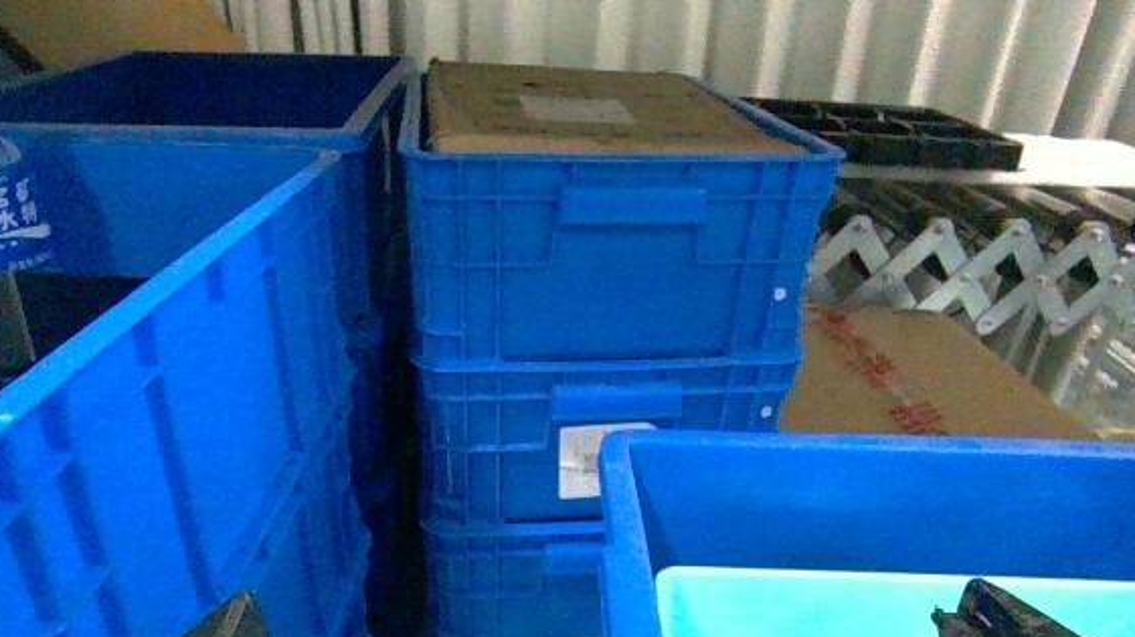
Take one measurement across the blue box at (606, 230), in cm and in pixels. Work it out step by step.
Actual size ≈ 30.0 cm
Edges: (409, 222), (814, 240)
Size in pixels = √((814 − 409)² + (240 − 222)²) = 405 px
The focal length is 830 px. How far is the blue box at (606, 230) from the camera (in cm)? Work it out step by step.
Depth = focal length × actual size / size in pixels = 830 × 30.0 / 405 = 61.5 cm
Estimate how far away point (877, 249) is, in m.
1.09
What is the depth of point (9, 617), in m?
0.24
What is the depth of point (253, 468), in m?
0.44
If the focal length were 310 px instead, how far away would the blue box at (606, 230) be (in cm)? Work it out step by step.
Depth = focal length × actual size / size in pixels = 310 × 30.0 / 405 = 23.0 cm
